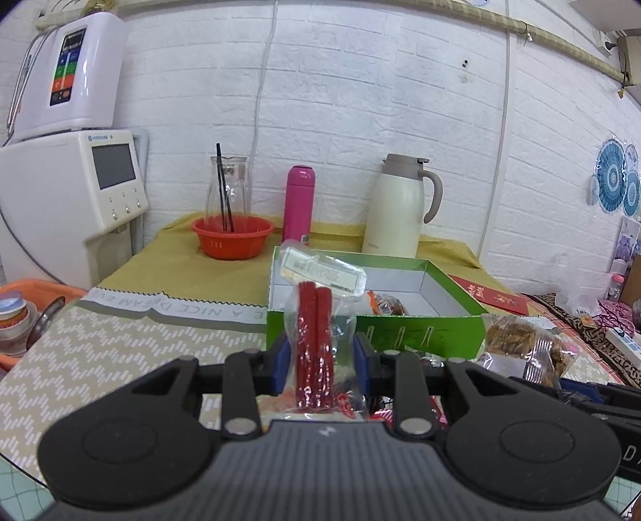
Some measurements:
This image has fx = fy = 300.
So how far away from us is the red basket @ (232, 237) in this picture, in cm?
54.0 cm

I need to know: is the open green box @ (421, 332) over 80 cm from the camera?
Nope

what is distance of the cream thermos @ (400, 209) to the camera
In cm, please.
62.5 cm

In this photo, does the spot at pixel (523, 70) lie less than 40 cm from the point the shot was taken from?
Nope

the pink flask @ (299, 204) further than 25 cm from cam
Yep

From the camera's point of view, which is nearer: the spot at pixel (464, 344) or the spot at pixel (465, 106)?
The spot at pixel (464, 344)

